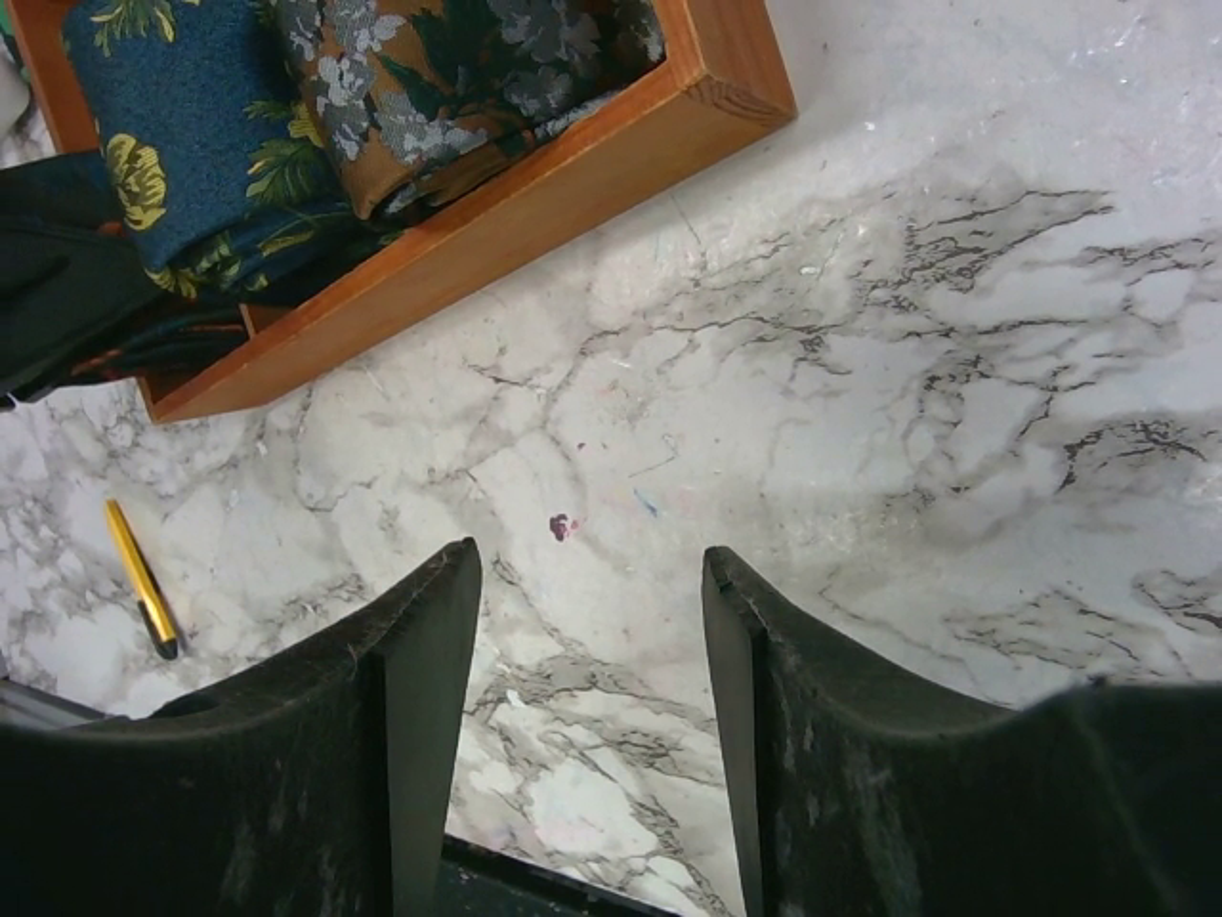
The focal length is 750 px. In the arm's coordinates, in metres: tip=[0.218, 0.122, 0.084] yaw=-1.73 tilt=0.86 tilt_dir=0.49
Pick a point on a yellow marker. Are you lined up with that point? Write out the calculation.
Yellow marker: at (155, 612)
Spot straight below the gripper: (746, 486)
Offset right in the picture: about -0.360 m
Offset up in the picture: about -0.120 m
Picture right, in the arm's axes = (cos(yaw), sin(yaw)) = (cos(-1.73), sin(-1.73)) = (-0.159, -0.987)
Picture up, in the arm's axes = (-sin(yaw), cos(yaw)) = (0.987, -0.159)
Move = offset right * picture right + offset up * picture up = -0.360 * (-0.159, -0.987) + (-0.120) * (0.987, -0.159) = (-0.061, 0.374) m
Target = tip + move = (0.218, 0.122) + (-0.061, 0.374) = (0.157, 0.496) m
Length of the move = sqrt((-0.061)^2 + 0.374^2) = 0.379 m
Lined up (within 0.02 m)? 0.379 >= 0.02, so no
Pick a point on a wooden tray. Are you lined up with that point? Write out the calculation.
Wooden tray: at (718, 94)
Spot straight below the gripper: (746, 486)
Offset right in the picture: about 0.011 m (measured parallel to the ground, though from here the point appears left of the landing spot)
Offset up in the picture: about 0.091 m
Picture right, in the arm's axes = (cos(yaw), sin(yaw)) = (cos(-1.73), sin(-1.73)) = (-0.159, -0.987)
Picture up, in the arm's axes = (-sin(yaw), cos(yaw)) = (0.987, -0.159)
Move = offset right * picture right + offset up * picture up = 0.011 * (-0.159, -0.987) + 0.091 * (0.987, -0.159) = (0.088, -0.025) m
Target = tip + move = (0.218, 0.122) + (0.088, -0.025) = (0.306, 0.097) m
Length of the move = sqrt(0.088^2 + (-0.025)^2) = 0.091 m
Lined up (within 0.02 m)? 0.091 >= 0.02, so no
